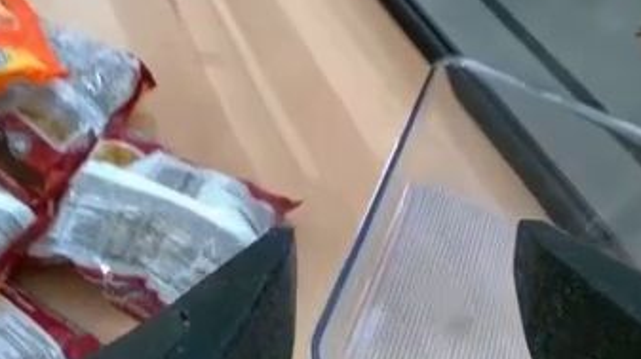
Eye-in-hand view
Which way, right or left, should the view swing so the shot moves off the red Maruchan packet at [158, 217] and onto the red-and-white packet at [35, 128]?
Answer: left
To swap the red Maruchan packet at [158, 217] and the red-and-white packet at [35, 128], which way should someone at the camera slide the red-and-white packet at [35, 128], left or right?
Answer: right
